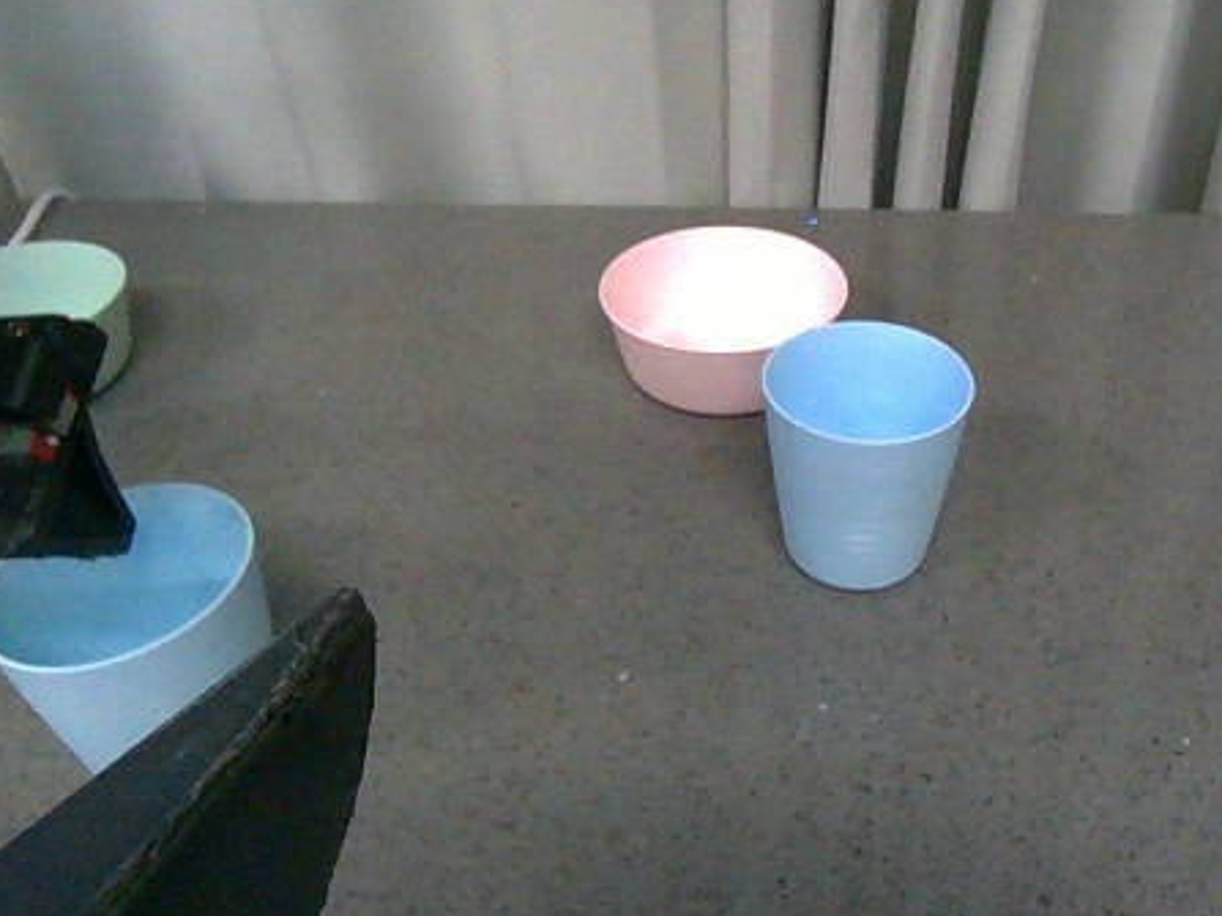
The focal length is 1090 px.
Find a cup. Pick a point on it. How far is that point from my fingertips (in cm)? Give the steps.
Where the fingertips would meet: at (816, 615), depth: about 10.0 cm
Cup: at (867, 397), depth: about 43.6 cm
Ahead = object depth - fingertip depth = 43.6 - 10.0 = 33.6 cm
Right of the fingertips: about 4.7 cm
Down from the fingertips: about -1.2 cm
Straight-line distance = sqrt(ahead^2 + right^2 + down^2) = sqrt(33.6^2 + 4.7^2 + (-1.2)^2) = 33.9 cm
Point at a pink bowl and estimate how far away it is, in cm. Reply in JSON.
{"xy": [703, 302], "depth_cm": 57.7}
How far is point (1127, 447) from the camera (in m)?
0.49
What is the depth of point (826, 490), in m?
0.39
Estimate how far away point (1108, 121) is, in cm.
67.4
